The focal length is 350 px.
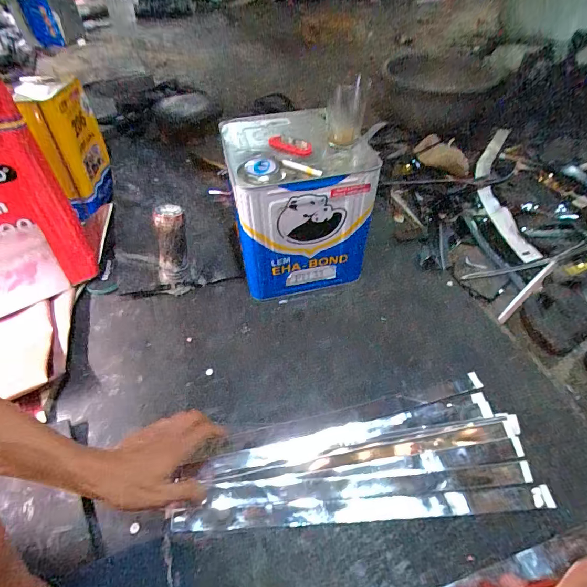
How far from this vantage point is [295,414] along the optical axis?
56.2 cm

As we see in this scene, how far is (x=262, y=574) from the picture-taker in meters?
0.443

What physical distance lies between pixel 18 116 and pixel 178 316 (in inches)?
15.27

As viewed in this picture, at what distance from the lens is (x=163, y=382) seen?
59.1 cm

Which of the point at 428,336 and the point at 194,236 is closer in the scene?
the point at 428,336

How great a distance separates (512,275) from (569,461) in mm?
370

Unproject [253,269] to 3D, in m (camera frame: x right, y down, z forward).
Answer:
(-0.073, -0.044, 0.642)

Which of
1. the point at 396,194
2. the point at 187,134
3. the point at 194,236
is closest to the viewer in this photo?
the point at 194,236

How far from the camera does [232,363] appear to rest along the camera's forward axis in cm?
62.0

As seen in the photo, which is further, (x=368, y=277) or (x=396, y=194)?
(x=396, y=194)

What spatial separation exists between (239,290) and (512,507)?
0.556 metres

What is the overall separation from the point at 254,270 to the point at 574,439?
570 mm

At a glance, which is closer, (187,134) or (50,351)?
(50,351)

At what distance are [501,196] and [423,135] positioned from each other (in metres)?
0.379

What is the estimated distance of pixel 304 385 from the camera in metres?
0.593

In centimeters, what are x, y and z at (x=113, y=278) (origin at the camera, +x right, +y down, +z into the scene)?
(-36.3, -3.1, 70.7)

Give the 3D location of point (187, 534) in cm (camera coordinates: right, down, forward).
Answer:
(-14.0, 31.7, 45.9)

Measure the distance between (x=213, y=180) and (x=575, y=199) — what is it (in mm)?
950

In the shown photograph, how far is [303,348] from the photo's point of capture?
63.8 cm

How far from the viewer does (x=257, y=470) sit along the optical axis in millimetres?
507

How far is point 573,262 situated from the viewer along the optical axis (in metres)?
0.749

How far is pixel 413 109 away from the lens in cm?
117.6

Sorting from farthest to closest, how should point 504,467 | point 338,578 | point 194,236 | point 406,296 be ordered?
point 194,236 → point 406,296 → point 504,467 → point 338,578
